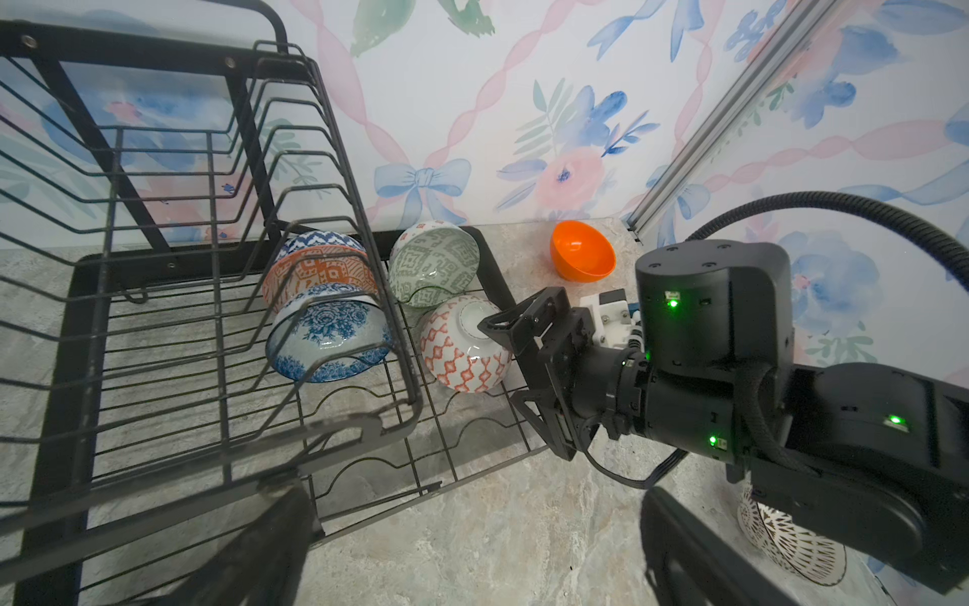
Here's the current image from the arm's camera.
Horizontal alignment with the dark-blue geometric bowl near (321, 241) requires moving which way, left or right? left
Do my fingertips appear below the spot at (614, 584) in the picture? no
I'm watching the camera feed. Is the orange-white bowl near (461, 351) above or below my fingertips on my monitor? above
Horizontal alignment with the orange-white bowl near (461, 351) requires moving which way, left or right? left
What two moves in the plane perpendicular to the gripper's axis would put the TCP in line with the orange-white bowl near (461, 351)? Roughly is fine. left: 1 centimetre, down: 11 centimetres
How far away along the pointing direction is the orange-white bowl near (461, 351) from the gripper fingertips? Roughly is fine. 25 centimetres
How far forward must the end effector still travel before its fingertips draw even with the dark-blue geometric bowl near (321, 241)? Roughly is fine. 26 centimetres
